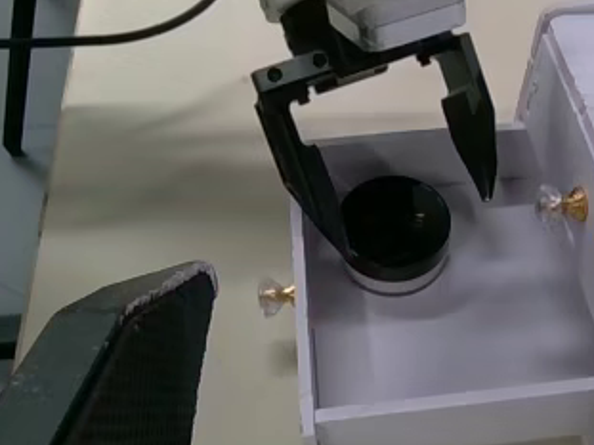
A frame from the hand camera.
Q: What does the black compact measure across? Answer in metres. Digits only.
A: 0.046
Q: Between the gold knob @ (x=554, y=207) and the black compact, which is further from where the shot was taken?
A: black compact
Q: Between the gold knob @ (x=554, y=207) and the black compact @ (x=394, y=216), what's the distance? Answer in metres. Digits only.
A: 0.083
